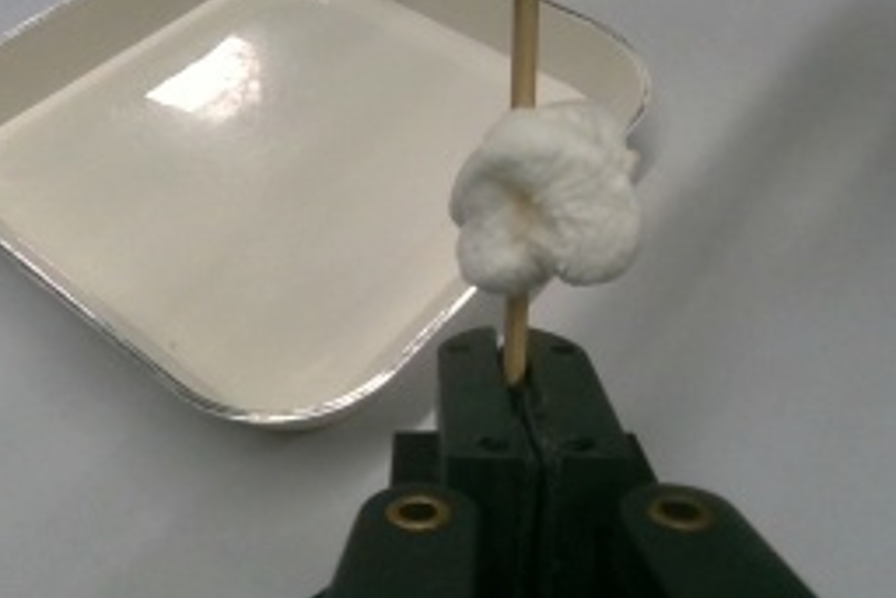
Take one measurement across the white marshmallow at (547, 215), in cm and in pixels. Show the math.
Real span ≈ 1.9 cm
Edges: (533, 111), (556, 273)
Span in the image = √((556 - 533)² + (273 - 111)²) = 164 px
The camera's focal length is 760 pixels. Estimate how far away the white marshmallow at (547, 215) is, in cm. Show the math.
Distance = focal length · real span / span in the image = 760 · 1.9 / 164 = 8.8 cm
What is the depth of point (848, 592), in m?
0.143
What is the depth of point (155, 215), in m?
0.191
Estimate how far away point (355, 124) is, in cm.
21.0
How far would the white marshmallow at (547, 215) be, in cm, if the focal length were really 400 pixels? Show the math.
Distance = focal length · real span / span in the image = 400 · 1.9 / 164 = 4.6 cm
